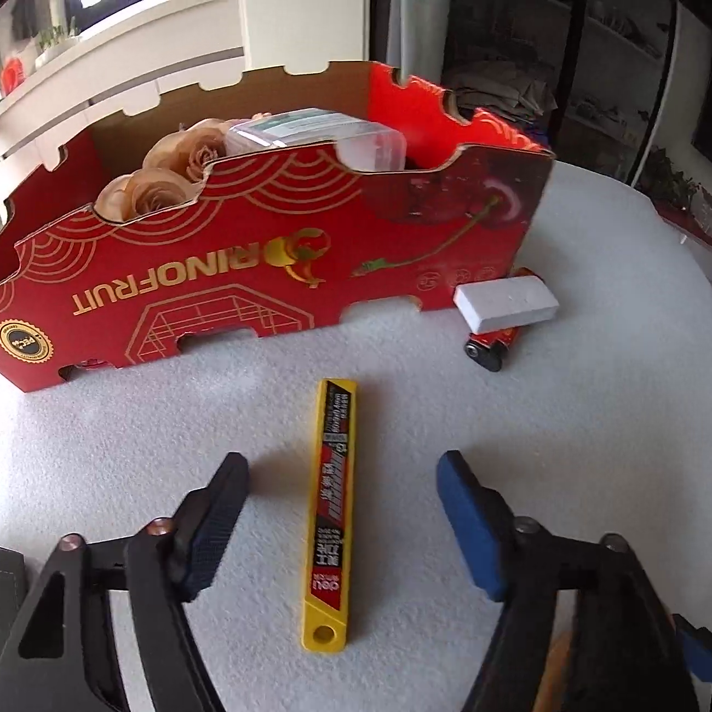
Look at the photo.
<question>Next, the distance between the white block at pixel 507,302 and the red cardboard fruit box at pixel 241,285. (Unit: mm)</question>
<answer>About 118 mm.</answer>
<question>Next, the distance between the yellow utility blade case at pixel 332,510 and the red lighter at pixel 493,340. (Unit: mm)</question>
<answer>About 101 mm.</answer>
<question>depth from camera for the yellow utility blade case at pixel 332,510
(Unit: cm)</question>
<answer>I'd say 10.8 cm.</answer>
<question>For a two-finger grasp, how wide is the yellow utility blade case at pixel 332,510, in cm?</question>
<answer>Something like 1.4 cm.</answer>
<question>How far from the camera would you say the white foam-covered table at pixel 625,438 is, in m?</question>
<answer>It's about 0.124 m away.</answer>
